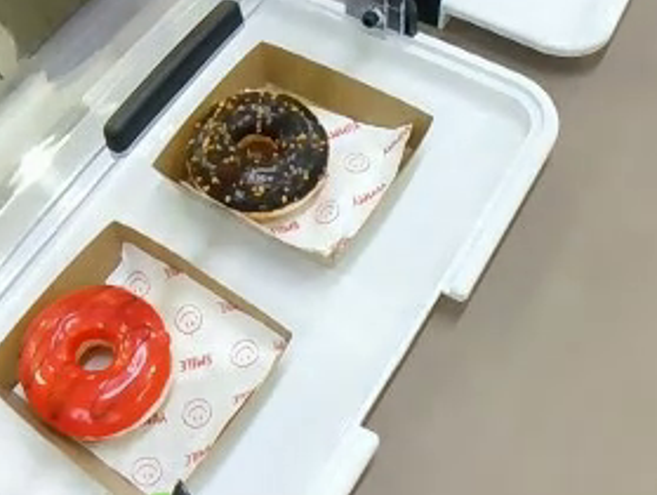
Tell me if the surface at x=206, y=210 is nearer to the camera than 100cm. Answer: Yes
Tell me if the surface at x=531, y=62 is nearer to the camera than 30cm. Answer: No
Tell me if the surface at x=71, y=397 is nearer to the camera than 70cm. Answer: Yes
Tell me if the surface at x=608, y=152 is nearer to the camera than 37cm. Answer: No
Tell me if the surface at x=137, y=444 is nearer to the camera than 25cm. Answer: No
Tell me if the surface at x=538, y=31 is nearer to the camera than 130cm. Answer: Yes
